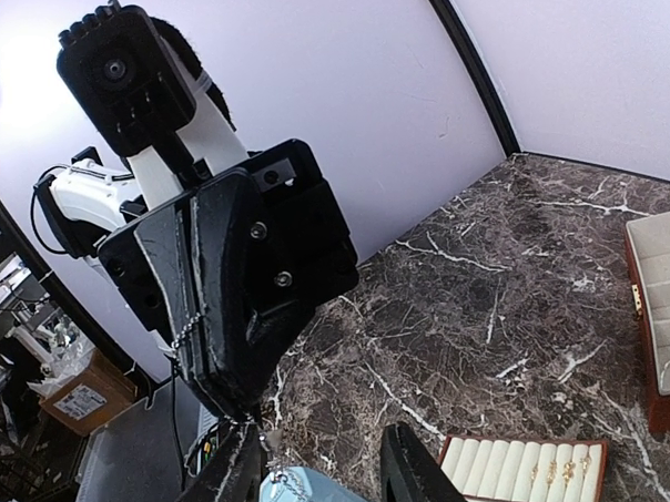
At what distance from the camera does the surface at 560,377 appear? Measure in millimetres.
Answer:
About 331mm
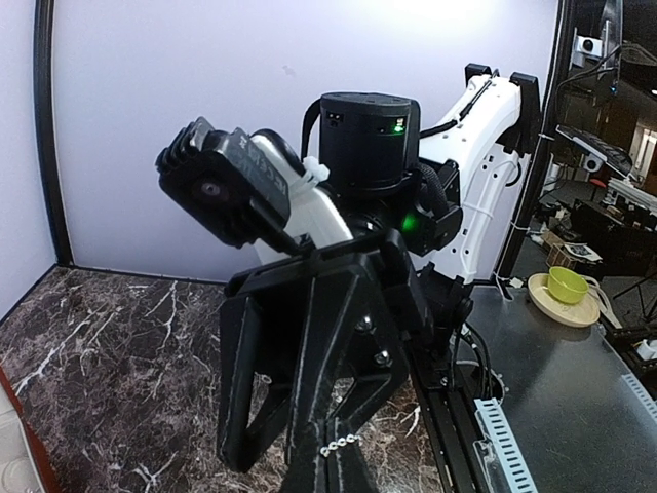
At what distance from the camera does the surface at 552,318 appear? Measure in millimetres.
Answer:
About 645mm
